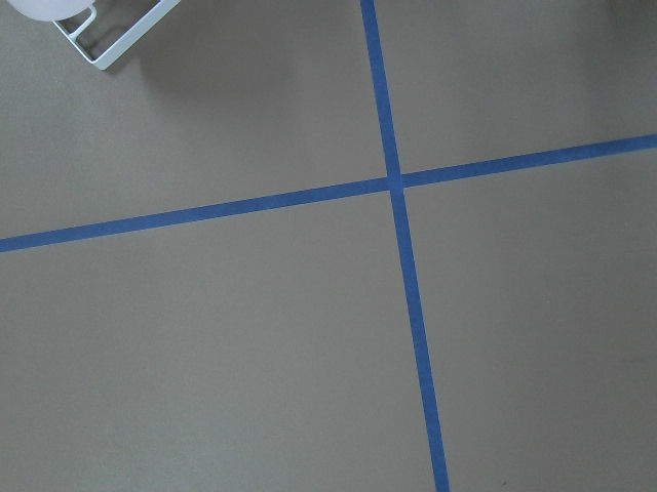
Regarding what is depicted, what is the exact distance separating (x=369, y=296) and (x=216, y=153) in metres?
0.156

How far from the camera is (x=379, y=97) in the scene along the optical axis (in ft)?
1.143

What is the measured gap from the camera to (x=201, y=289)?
0.357 m

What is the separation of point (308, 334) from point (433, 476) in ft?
0.451

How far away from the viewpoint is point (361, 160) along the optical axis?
1.146 ft

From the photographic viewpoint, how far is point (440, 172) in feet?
1.136

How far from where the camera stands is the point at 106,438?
362 millimetres

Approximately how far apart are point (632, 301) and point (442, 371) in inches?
5.64

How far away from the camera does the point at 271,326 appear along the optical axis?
354 mm

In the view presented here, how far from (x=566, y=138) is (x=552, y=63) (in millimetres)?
55

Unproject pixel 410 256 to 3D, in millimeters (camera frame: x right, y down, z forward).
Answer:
(59, 6, 348)

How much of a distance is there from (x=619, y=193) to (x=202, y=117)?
307mm

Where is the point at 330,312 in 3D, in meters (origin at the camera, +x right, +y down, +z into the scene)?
(0.001, 0.047, 0.351)

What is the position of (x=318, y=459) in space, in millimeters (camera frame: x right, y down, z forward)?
(-8, 156, 352)

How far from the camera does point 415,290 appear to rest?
0.348 meters

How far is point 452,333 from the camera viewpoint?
0.346m

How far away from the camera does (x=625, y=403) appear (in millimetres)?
339

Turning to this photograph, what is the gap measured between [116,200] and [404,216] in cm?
21.6
